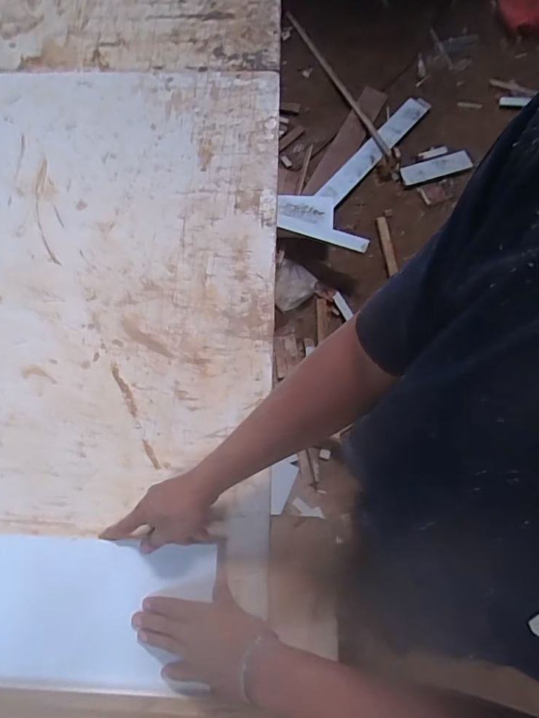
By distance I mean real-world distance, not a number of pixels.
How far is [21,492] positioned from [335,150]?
147.3cm

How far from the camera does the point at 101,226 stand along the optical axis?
0.709 meters

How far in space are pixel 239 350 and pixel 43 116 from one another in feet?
1.821

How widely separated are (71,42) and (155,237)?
1.490 feet

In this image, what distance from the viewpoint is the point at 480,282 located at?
11.10 inches

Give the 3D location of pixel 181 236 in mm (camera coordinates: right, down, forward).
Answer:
(-141, -198, 707)

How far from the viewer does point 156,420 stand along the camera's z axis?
64.4 centimetres

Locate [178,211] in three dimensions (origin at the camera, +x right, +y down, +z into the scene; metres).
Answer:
(-0.148, -0.239, 0.713)

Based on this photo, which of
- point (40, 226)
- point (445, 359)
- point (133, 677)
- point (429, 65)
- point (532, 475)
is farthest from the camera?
point (429, 65)

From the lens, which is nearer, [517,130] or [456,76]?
[517,130]

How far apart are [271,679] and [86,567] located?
28.0 cm

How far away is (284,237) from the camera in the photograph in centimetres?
145.8

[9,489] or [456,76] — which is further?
[456,76]

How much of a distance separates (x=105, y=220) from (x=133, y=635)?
1.947ft

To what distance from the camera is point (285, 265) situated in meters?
1.492

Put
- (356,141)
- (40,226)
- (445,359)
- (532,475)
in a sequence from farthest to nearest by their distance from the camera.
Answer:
(356,141) → (40,226) → (445,359) → (532,475)

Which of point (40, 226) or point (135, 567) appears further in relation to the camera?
point (40, 226)

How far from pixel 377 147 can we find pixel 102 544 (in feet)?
5.069

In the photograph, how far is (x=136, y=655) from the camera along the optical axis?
566 millimetres

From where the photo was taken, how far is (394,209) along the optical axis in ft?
5.102

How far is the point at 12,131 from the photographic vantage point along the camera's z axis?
0.742 metres

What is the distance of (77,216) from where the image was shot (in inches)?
28.18

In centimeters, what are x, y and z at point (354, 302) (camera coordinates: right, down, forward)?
(28.3, -19.1, 150.9)
